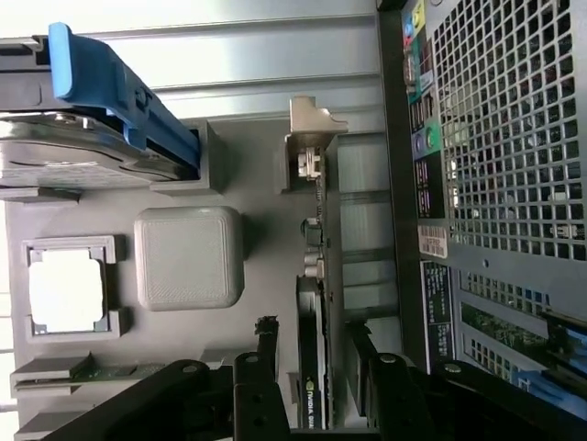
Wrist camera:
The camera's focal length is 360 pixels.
Question: Is the separation between the surface at (424, 66) and the camera under 12 cm?
Answer: no

Question: How far from the camera would you say the surface at (448, 277) is?
Answer: 23.1 cm

Question: what is distance between the surface at (375, 317) and the surface at (515, 224)
Answer: 12.8 cm

Question: Can you measure the surface at (255, 251) to the surface at (448, 277)?
Answer: 12.6 cm

Question: How far into the scene is the surface at (255, 251), counting from the camera?
Answer: 23.8 cm

